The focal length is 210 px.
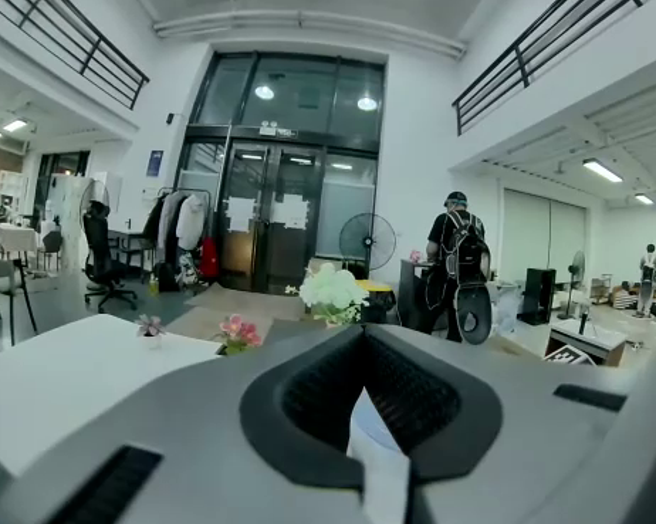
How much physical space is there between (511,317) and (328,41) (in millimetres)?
6288

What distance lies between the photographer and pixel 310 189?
3.649 metres

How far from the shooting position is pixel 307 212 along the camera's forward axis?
12.155 ft

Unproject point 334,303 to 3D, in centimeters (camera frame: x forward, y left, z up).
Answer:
(55.7, -1.5, -10.5)

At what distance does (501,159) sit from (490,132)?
50.60 inches

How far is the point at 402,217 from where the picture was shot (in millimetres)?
3430

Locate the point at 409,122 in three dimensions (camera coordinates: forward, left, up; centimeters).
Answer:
(318.1, -143.9, 250.6)

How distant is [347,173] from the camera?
11.900 ft

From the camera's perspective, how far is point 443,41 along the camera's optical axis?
2.466 m

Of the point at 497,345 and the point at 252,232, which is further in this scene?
the point at 252,232

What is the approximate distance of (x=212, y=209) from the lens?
3620 mm

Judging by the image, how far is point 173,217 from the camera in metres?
3.176

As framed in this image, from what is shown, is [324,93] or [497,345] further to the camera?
[324,93]

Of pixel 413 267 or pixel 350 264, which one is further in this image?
pixel 350 264

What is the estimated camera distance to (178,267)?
11.140 feet

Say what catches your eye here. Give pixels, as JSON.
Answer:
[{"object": "table", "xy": [66, 364]}]

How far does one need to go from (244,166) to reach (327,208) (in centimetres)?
169.7

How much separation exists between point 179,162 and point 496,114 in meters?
5.434
